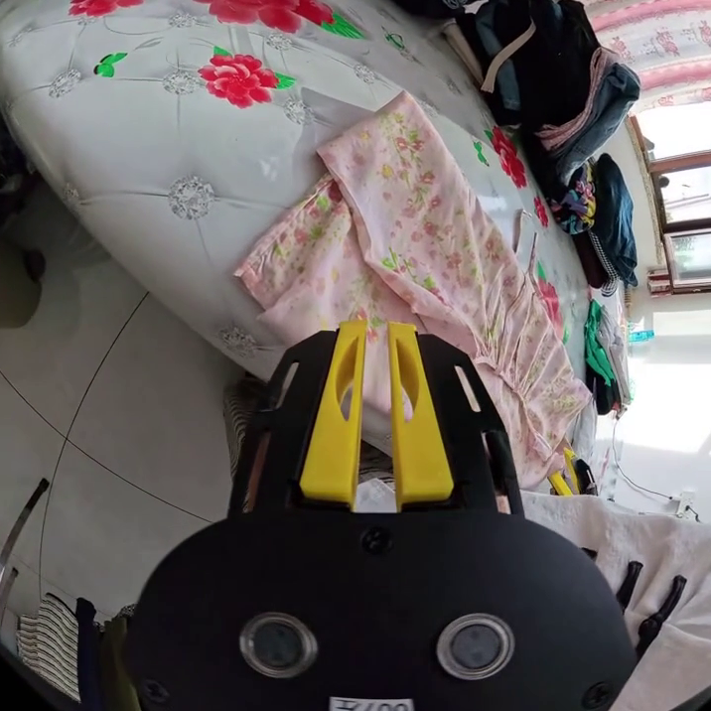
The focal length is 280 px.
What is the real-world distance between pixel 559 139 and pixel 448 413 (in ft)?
2.177

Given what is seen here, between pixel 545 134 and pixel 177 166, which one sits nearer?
pixel 177 166

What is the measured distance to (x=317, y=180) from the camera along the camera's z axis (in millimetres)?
206

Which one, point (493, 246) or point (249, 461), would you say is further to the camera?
point (493, 246)

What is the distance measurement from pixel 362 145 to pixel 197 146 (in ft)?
0.462

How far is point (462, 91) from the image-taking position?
330mm

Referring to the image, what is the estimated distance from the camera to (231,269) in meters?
0.179

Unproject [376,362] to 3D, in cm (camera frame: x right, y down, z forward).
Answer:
(1.8, 0.6, 23.9)

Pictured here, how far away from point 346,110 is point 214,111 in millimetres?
137

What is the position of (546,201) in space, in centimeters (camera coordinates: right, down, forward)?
(46.0, -36.6, 50.4)

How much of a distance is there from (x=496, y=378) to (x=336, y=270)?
26.9 centimetres

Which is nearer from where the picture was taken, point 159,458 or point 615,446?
point 159,458

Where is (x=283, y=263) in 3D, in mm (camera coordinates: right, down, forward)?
(-52, -63, 186)

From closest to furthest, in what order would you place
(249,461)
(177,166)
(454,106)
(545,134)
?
1. (249,461)
2. (177,166)
3. (454,106)
4. (545,134)

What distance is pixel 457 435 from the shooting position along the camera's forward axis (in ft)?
0.243

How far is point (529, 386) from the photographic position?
16.20 inches

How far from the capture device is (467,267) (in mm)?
281

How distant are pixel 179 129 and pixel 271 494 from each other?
239 mm

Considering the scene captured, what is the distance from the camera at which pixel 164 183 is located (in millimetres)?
144

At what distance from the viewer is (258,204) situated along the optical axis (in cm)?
18.1

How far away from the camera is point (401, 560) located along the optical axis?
4.7 centimetres

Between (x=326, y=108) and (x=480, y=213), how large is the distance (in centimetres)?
22.2

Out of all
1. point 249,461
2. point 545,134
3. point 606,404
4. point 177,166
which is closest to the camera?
point 249,461
